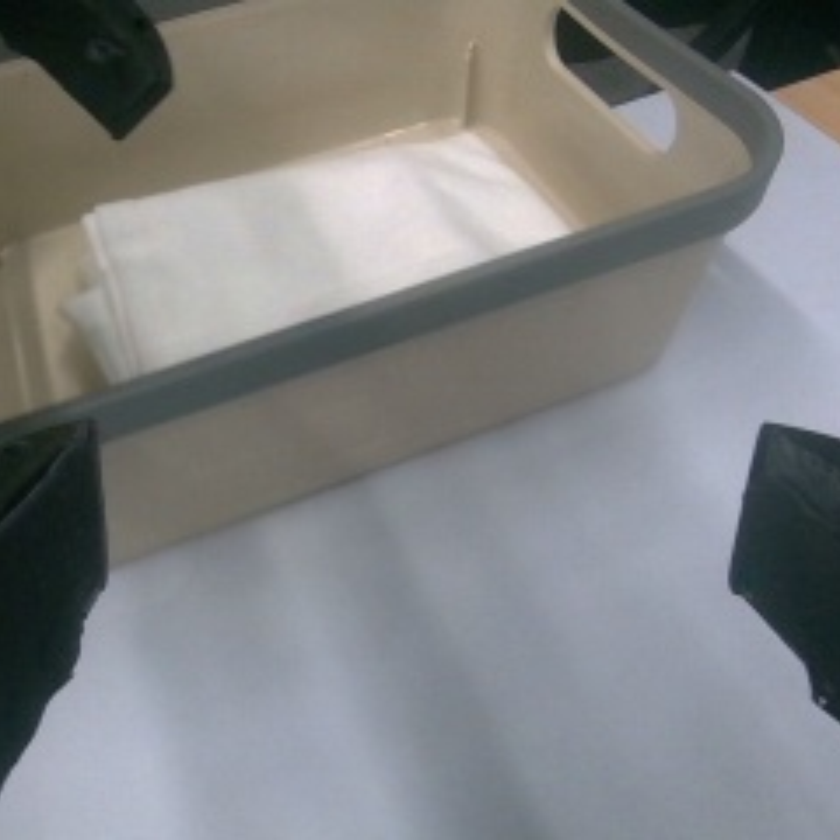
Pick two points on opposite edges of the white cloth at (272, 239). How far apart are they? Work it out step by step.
Actual span: about 17.9 cm
Edges: (64, 309), (503, 163)
Span in the image = sqrt((503 - 64)^2 + (309 - 163)^2) = 463 px
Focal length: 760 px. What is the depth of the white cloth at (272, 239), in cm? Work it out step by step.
Depth = focal length * actual span / span in the image = 760 * 17.9 / 463 = 29.4 cm
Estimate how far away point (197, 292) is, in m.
0.271
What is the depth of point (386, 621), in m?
0.228
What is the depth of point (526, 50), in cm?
31.7
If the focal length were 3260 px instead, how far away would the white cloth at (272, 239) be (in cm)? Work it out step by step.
Depth = focal length * actual span / span in the image = 3260 * 17.9 / 463 = 126.0 cm
